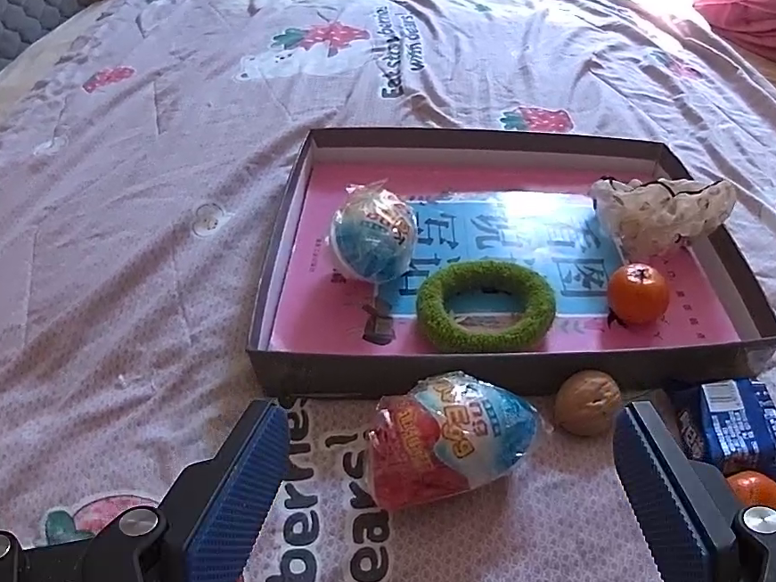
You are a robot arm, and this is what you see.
### Looking from the camera, on which side of the toy egg located at x=373, y=230 would you fail to find the blue pack, right or left?
A: right
B: left
B

### If the toy egg located at x=373, y=230 were spun around to face directly away from the blue pack, which side of the picture would it be facing, left or right?
A: left
B: right
A

